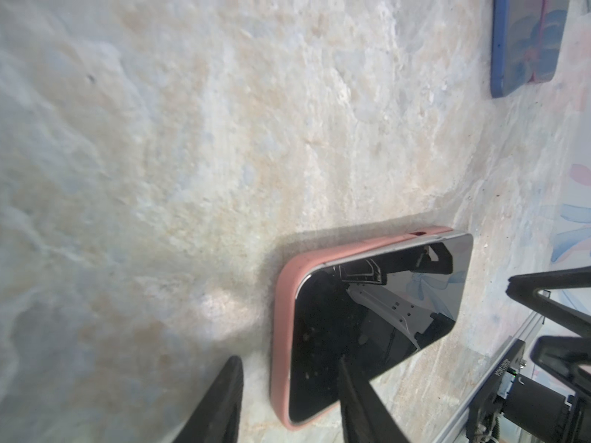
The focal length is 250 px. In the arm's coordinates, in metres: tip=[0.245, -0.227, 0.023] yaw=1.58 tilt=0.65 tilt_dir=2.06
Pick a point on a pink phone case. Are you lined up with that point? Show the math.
Pink phone case: at (282, 306)
Spot straight below the gripper: (279, 361)
Gap right in the image ~ 0.001 m
Gap up in the image ~ 0.022 m
Image right, in the arm's axes = (cos(yaw), sin(yaw)) = (cos(1.58), sin(1.58)) = (-0.009, 1.000)
Image up, in the arm's axes = (-sin(yaw), cos(yaw)) = (-1.000, -0.009)
Move = gap right * image right + gap up * image up = 0.001 * (-0.009, 1.000) + 0.022 * (-1.000, -0.009) = (-0.022, 0.001) m
Goal = tip + move = (0.245, -0.227) + (-0.022, 0.001) = (0.223, -0.226) m
Length of the move = sqrt((-0.022)**2 + 0.001**2) = 0.022 m
Lined up (within 0.02 m)? 0.022 >= 0.02, so no
